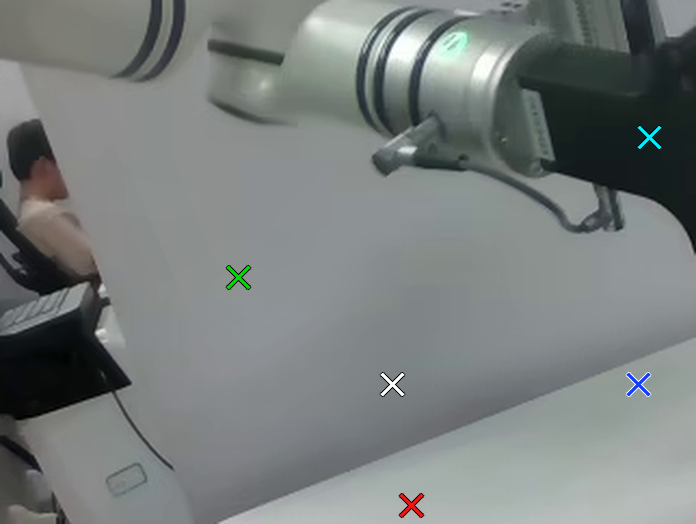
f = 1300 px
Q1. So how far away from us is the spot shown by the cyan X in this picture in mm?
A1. around 452mm

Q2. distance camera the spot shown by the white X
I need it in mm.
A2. around 880mm

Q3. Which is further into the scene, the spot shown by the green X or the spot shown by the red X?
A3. the spot shown by the green X

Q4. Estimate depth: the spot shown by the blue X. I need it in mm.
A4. around 821mm

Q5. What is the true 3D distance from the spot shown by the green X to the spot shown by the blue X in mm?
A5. around 268mm

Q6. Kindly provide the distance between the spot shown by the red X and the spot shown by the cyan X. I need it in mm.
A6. around 347mm

